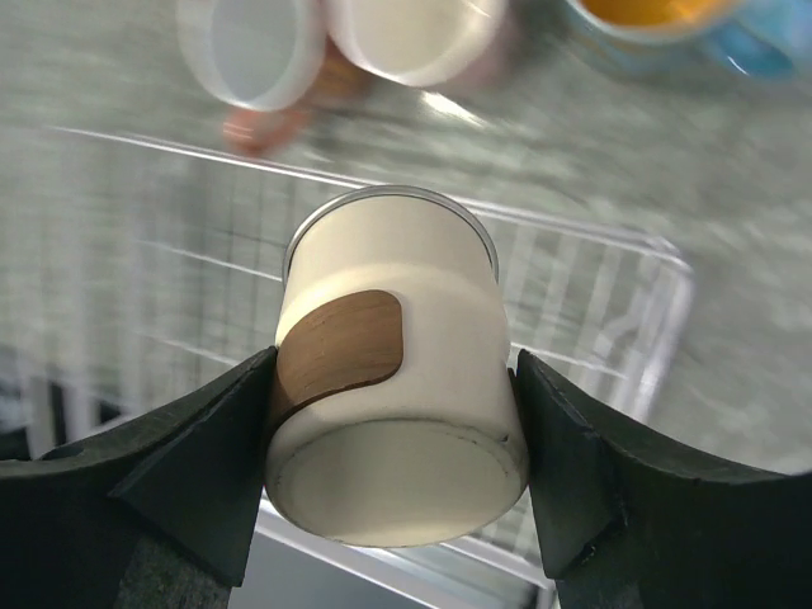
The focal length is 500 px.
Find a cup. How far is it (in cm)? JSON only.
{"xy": [396, 447], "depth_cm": 10.6}
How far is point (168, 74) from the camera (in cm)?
41.8
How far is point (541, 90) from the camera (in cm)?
32.5
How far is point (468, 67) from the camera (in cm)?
26.8
